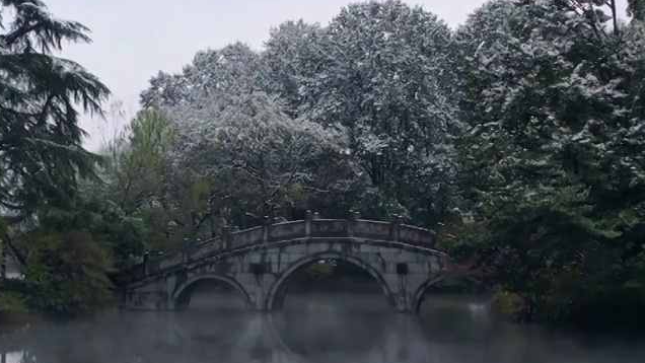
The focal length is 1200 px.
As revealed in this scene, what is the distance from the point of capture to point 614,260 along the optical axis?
103 ft

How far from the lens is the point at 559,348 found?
2885 centimetres

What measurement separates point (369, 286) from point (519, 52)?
25.0 metres

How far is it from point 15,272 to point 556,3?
2294 cm

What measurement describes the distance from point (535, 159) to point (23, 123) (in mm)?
14671

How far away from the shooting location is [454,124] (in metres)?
42.5

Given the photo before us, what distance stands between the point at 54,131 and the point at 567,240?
1517cm

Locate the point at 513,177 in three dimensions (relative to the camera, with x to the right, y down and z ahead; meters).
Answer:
(5.15, -0.09, 33.25)

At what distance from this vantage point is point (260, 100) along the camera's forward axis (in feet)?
157

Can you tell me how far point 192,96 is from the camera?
55.6 meters

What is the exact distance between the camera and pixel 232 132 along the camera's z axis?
46.4 meters

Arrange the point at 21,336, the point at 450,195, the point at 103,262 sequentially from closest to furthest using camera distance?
the point at 21,336 → the point at 103,262 → the point at 450,195

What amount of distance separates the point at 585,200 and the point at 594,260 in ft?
5.09

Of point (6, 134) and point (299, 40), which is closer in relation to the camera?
point (6, 134)

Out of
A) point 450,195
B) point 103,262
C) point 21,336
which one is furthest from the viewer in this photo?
point 450,195

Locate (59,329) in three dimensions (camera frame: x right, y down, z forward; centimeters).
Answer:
(-746, 419, 3348)

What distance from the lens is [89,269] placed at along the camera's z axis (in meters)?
36.3

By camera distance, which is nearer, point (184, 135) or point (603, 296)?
point (603, 296)

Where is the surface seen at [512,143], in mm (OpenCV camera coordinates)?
(5207, -1042, 33840)

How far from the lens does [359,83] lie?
48252mm

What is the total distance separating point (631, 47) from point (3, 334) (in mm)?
18235

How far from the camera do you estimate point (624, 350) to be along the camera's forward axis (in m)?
28.3

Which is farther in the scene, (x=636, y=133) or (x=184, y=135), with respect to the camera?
(x=184, y=135)
